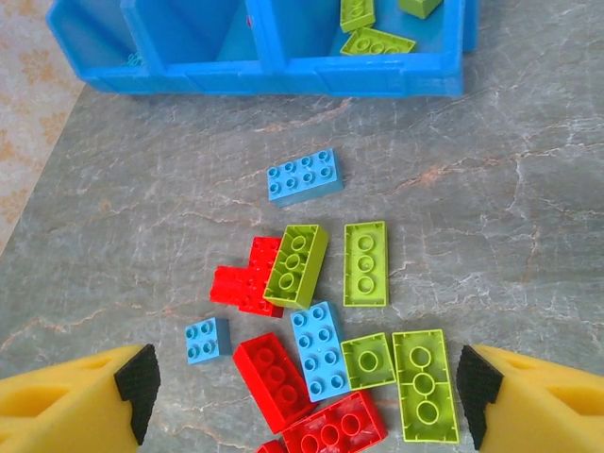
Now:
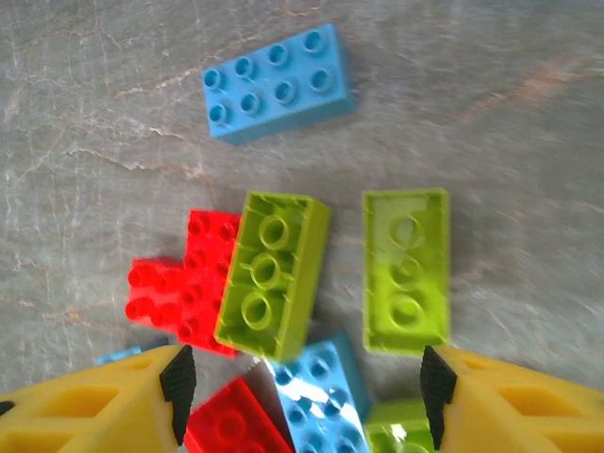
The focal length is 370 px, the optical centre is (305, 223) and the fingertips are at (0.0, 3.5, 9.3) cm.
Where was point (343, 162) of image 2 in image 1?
[337, 214]
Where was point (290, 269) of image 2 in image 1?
[305, 260]
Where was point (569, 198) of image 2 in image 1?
[445, 227]
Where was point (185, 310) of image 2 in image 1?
[245, 291]
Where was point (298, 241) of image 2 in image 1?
[310, 245]
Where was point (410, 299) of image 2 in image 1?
[368, 279]
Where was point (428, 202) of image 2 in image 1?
[376, 227]
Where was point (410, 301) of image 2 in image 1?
[368, 280]
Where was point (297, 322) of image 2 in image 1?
[308, 287]
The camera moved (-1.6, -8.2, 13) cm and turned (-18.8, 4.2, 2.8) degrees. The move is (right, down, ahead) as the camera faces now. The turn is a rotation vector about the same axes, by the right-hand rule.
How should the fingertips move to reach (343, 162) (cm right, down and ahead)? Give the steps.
In image 1: (337, 214)
Lens distortion: small
Without the rotation = (337, 214) rotated by (18.8, -4.2, -2.8) degrees = (307, 86)
Parallax in y = 86 - 162 = -76 px
Pixels from centre = 86 - 223 = -137 px
Depth = (focal length * move down - pixels from centre * move ahead) / parallax = (370 * (-8.2) - (-137) * 13) / (-76) = (-3034 - (-1781)) / (-76) = -1253 / (-76) = 16.5 cm
Right of the camera = (x - centre x) * depth / focal length = (343 - 305) * 16.5 / 370 = 1.7 cm
Down from the camera = (y - centre y) * depth / focal length = (162 - 223) * 16.5 / 370 = -2.7 cm
From the fingertips = (right, down, depth) - fingertips = (1.7, -2.7, 16.5) - (0.0, 3.5, 9.3) = (1.7, -6.2, 7.2) cm
If I closed now, would that point be between the fingertips? no
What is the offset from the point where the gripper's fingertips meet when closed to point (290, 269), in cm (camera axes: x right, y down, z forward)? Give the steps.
In image 1: (305, 260)
Lens distortion: small
Without the rotation = (305, 260) rotated by (18.8, -4.2, -2.8) degrees = (276, 138)
Parallax in y = 138 - 269 = -131 px
Pixels from centre = 138 - 223 = -85 px
Depth = (focal length * move down - pixels from centre * move ahead) / parallax = (370 * (-8.2) - (-85) * 13) / (-131) = (-3034 - (-1105)) / (-131) = -1929 / (-131) = 14.7 cm
Right of the camera = (x - centre x) * depth / focal length = (290 - 305) * 14.7 / 370 = -0.6 cm
Down from the camera = (y - centre y) * depth / focal length = (269 - 223) * 14.7 / 370 = 1.8 cm
From the fingertips = (right, down, depth) - fingertips = (-0.6, 1.8, 14.7) - (0.0, 3.5, 9.3) = (-0.6, -1.7, 5.4) cm
If I closed now, would that point be between the fingertips? no
